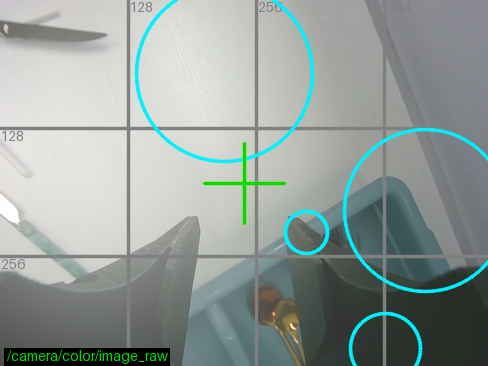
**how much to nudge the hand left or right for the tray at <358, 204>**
Right: 5.0 in.

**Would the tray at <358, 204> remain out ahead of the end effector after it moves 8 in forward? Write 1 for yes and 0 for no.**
0

